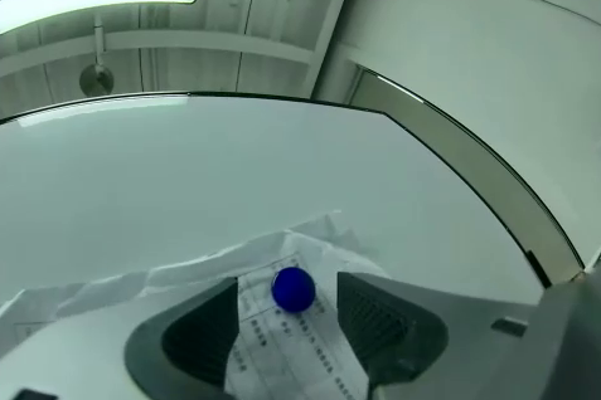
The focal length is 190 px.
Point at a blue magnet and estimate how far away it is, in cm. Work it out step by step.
Location: (292, 289)
Edge pixels: (277, 305), (308, 274)
Span in pixels = √((308 - 277)² + (305 - 274)²) = 44 px
Physical span ≈ 2.8 cm
Depth = focal length × physical span / span in pixels = 190 × 2.8 / 44 = 12.1 cm
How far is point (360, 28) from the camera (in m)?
1.15
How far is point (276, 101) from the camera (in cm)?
38.3
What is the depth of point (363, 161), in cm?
28.5
